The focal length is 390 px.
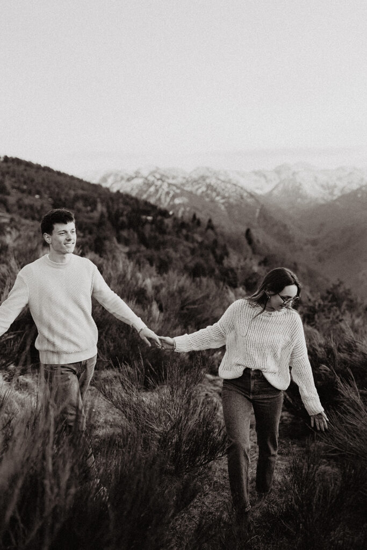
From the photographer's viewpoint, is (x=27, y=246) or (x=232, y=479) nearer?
(x=232, y=479)

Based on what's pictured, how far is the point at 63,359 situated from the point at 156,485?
1.12m

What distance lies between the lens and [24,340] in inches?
163

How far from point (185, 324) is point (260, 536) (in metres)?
4.23

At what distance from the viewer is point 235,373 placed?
2.70 m

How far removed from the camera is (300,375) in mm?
2840

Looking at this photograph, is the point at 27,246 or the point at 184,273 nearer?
the point at 27,246

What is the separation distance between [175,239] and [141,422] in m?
13.6

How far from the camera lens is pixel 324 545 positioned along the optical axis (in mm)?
2062

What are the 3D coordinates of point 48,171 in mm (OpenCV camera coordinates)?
(-11941, -9169, 34469)

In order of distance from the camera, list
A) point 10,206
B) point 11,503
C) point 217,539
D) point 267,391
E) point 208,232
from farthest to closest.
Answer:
point 208,232, point 10,206, point 267,391, point 217,539, point 11,503

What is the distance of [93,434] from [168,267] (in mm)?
8587

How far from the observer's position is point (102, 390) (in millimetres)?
3447

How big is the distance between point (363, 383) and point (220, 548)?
9.00 feet

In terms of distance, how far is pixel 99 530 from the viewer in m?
1.57

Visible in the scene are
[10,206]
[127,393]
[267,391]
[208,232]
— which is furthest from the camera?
[208,232]

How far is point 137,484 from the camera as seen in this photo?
1.82m

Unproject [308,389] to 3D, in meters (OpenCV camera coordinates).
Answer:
(0.90, 0.83, 2.81)

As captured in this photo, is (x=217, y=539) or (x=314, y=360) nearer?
(x=217, y=539)

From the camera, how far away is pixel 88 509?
1.58 m

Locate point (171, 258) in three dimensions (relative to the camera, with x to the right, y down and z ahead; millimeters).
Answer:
(-385, -510, 12172)

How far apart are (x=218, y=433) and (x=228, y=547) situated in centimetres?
103

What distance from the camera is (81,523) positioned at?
1.54 m
